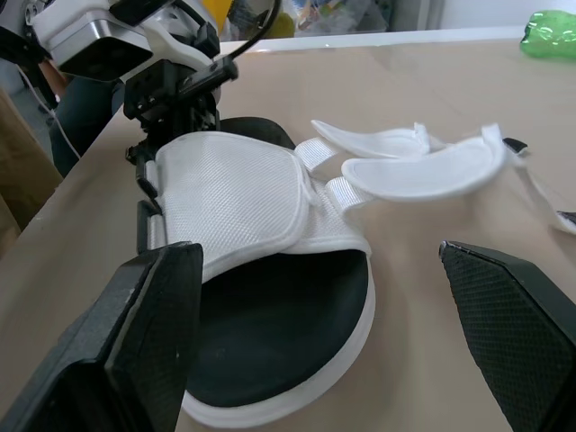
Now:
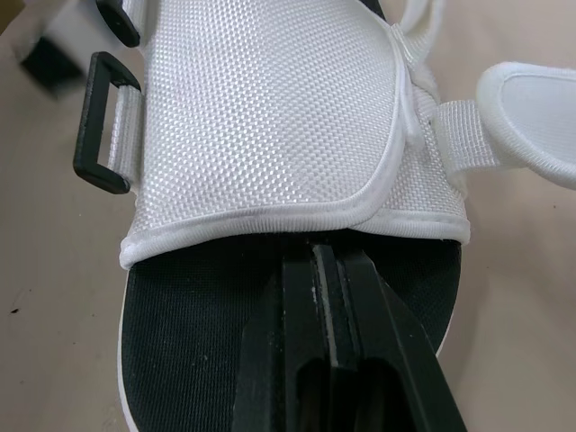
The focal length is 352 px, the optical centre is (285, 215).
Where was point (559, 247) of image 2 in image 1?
[425, 237]
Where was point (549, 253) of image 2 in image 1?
[419, 240]
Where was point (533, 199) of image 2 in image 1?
[410, 215]
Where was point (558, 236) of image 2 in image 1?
[424, 232]
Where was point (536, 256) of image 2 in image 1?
[412, 242]
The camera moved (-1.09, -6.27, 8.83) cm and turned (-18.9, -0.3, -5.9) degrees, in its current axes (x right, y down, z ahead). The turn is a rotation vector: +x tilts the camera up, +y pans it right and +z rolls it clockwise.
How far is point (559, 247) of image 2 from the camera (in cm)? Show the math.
Same point in image 1: (425, 237)
Lens distortion: too large to triangulate
Depth by eye ~ 13.1 cm
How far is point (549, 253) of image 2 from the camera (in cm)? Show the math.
Same point in image 1: (419, 240)
Lens distortion: too large to triangulate
Depth by eye ~ 13.0 cm
